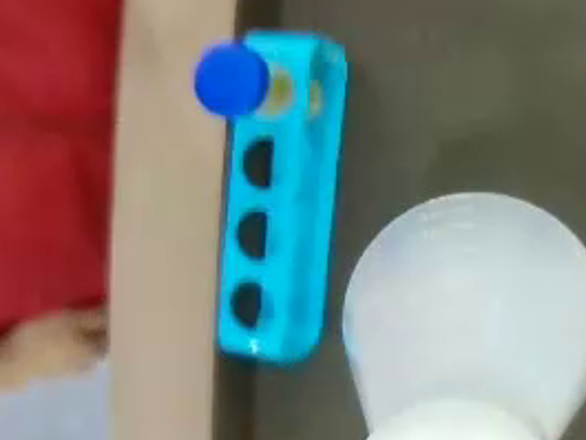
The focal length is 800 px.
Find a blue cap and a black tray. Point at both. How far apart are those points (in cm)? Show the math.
Blue cap: pixel (231, 76), depth ≈ 35.0 cm
Black tray: pixel (553, 58), depth ≈ 42.0 cm
Offset in the image plane ≈ 16.4 cm
Depth offset = 42.0 - 35.0 = 7.0 cm
Straight-line distance = √(offset in the image plane² + depth offset²) = √(16.4² + 7.0²) = 17.8 cm
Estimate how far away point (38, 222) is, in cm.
50.2
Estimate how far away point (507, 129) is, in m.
0.432
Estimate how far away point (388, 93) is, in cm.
44.7
